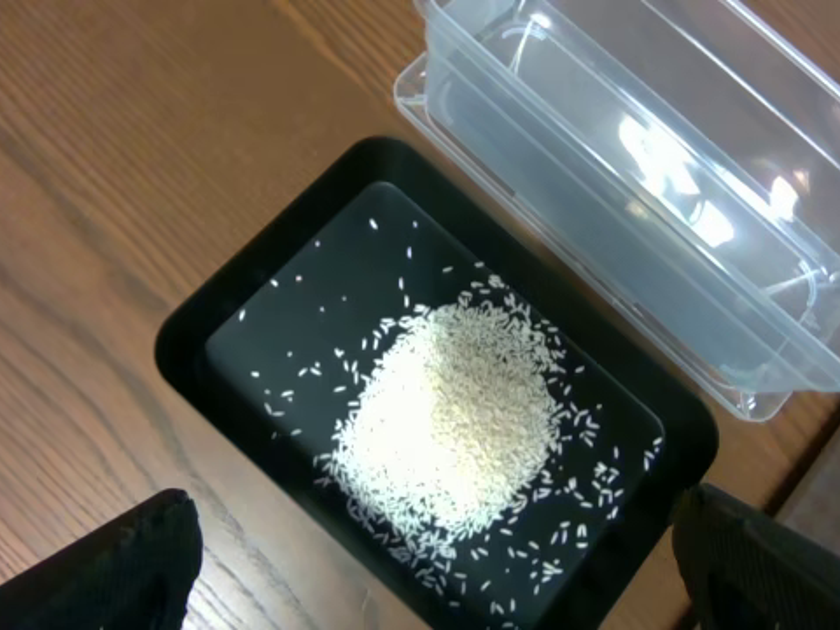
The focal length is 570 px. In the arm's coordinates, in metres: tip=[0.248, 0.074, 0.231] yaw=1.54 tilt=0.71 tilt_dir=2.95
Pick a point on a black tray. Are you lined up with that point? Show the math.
Black tray: pixel (221, 347)
Spot straight below the gripper: (369, 475)
Offset right in the picture ≈ -0.088 m
Offset up in the picture ≈ 0.070 m
Picture right, in the arm's axes = (cos(yaw), sin(yaw)) = (cos(1.54), sin(1.54)) = (0.031, 1.000)
Picture up, in the arm's axes = (-sin(yaw), cos(yaw)) = (-1.000, 0.031)
Move = offset right · picture right + offset up · picture up = -0.088 · (0.031, 1.000) + 0.070 · (-1.000, 0.031) = (-0.073, -0.086) m
Goal = tip + move = (0.248, 0.074) + (-0.073, -0.086) = (0.175, -0.012) m
Length of the move = √((-0.073)² + (-0.086)²) = 0.113 m
Lined up (within 0.02 m)? 0.113 ≥ 0.02, so no
